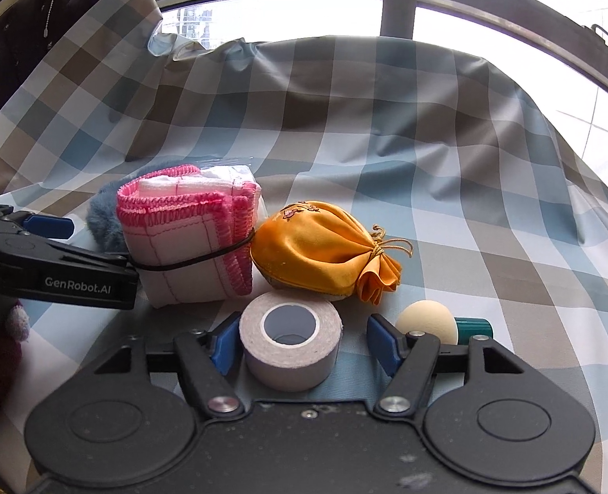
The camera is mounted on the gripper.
Query: Depth reading at pixel (340, 190) (centimeters)? Round it.
Result: Approximately 29 cm
Query: i need the depth for pixel (225, 96)
Answer in centimeters. Round it.
Result: Approximately 40 cm
Query: Which lies at the greater depth: pixel (330, 170) or pixel (168, 49)?
Result: Pixel (168, 49)
Query: Estimate, in the real 3D scene, the distance from pixel (168, 49) to pixel (225, 96). Answer in centimeters. Round it.
Result: Approximately 17 cm
Query: Work out how far pixel (78, 173) is from the camera's viewpoint. Answer in centimeters. Round it.
Result: Approximately 36 cm
Query: Need depth of pixel (259, 242) from the camera. Answer in centimeters. Round it.
Result: Approximately 15 cm
Query: From the camera, how far is pixel (124, 118) (centimeters)? Round it.
Result: Approximately 40 cm
